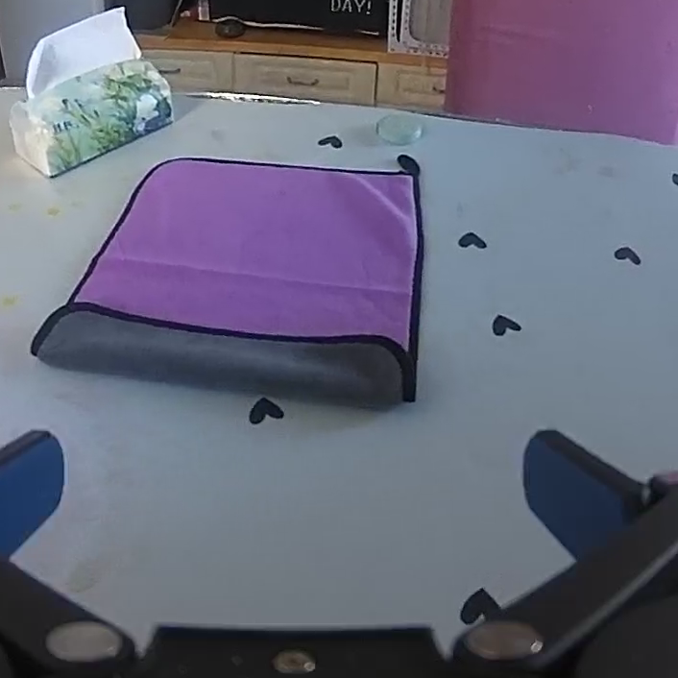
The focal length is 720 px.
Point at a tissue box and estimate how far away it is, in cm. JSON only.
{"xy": [94, 111], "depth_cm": 76.7}
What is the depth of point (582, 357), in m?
0.556
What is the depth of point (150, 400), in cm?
52.6
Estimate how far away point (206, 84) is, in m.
2.465
